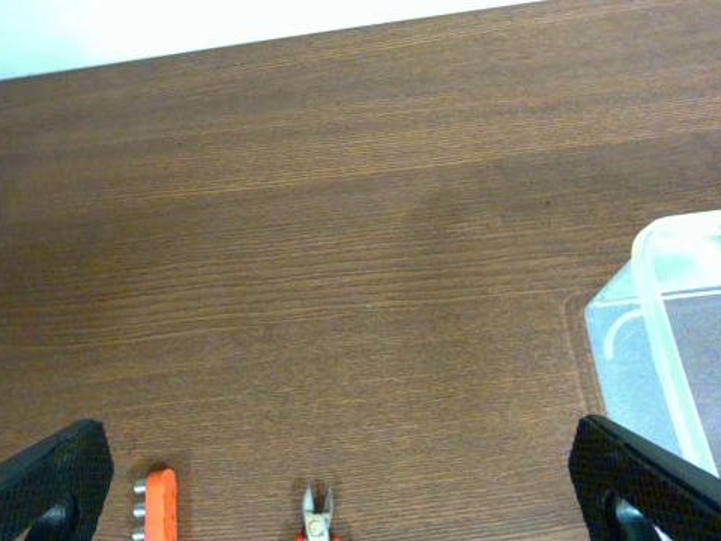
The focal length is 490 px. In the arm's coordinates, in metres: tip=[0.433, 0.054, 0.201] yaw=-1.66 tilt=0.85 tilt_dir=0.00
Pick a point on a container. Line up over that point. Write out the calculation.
Container: at (705, 317)
Where the gripper would land: (379, 464)
Offset right in the picture ≈ 0.202 m
Offset up in the picture ≈ 0.084 m
Picture right, in the arm's axes = (cos(yaw), sin(yaw)) = (cos(-1.66), sin(-1.66)) = (-0.089, -0.996)
Picture up, in the arm's axes = (-sin(yaw), cos(yaw)) = (0.996, -0.089)
Move = offset right × picture right + offset up × picture up = 0.202 × (-0.089, -0.996) + 0.084 × (0.996, -0.089) = (0.066, -0.209) m
Target = tip + move = (0.433, 0.054) + (0.066, -0.209) = (0.499, -0.155) m
Distance to move = √(0.066² + (-0.209)²) = 0.219 m
Lined up before moving (within 0.02 m)? 0.219 ≥ 0.02, so no
